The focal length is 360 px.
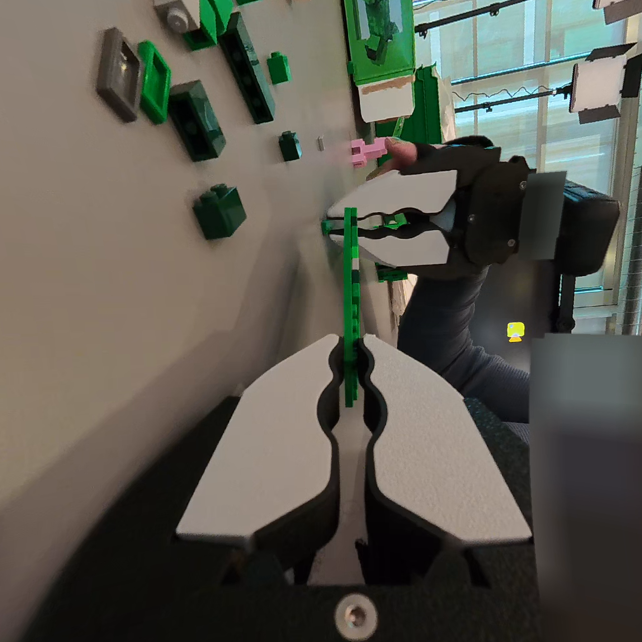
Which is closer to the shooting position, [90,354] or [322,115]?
[90,354]

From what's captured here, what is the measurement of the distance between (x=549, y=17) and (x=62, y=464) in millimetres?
5101

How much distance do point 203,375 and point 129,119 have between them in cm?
6.2

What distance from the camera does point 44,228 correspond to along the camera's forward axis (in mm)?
68

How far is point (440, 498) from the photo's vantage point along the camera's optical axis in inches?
2.54

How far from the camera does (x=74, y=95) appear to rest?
0.079 metres

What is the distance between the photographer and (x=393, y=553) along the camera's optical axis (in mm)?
68

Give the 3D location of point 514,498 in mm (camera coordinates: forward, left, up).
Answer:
(64, -37, -35)

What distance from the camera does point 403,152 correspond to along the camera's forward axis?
0.269m

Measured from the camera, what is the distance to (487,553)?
0.055 meters

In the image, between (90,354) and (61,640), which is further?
(90,354)

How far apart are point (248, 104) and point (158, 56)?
0.204ft

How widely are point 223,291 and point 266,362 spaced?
1.50 inches

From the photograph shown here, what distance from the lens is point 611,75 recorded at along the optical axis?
1848 millimetres

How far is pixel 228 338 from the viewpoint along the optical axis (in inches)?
4.77

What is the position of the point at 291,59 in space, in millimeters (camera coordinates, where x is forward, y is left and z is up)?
(230, 15, 146)

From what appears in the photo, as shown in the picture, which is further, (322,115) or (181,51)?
(322,115)

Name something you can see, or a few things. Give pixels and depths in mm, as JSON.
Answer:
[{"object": "green box", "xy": [380, 10], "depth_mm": 445}]
